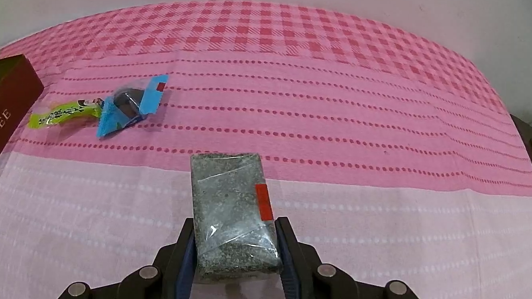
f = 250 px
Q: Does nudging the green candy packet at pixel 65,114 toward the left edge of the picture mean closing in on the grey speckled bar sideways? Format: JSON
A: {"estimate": "no"}
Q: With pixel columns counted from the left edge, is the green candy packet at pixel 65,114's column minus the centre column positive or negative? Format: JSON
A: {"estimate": "negative"}
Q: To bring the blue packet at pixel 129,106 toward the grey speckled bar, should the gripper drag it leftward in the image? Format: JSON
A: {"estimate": "no"}
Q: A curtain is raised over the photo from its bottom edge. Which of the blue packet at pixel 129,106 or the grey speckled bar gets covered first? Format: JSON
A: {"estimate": "the grey speckled bar"}
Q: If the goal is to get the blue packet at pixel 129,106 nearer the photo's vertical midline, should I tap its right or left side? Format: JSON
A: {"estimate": "left"}
